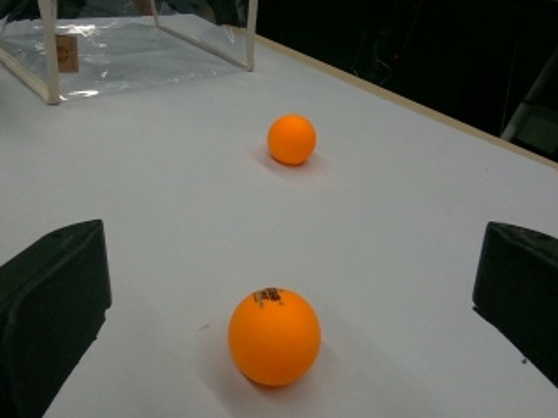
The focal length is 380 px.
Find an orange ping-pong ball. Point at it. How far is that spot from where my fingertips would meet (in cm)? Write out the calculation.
Where the fingertips would meet: pixel (289, 232), depth ≈ 11.2 cm
Orange ping-pong ball: pixel (274, 325), depth ≈ 15.0 cm
Ahead = object depth - fingertip depth = 15.0 - 11.2 = 3.8 cm
Right of the fingertips ≈ -0.3 cm
Down from the fingertips ≈ 3.9 cm
Total distance = √(ahead² + right² + down²) = √(3.8² + (-0.3)² + 3.9²) = 5.5 cm
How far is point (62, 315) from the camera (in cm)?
6.9
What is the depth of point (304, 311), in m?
0.158
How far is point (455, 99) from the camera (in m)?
1.569
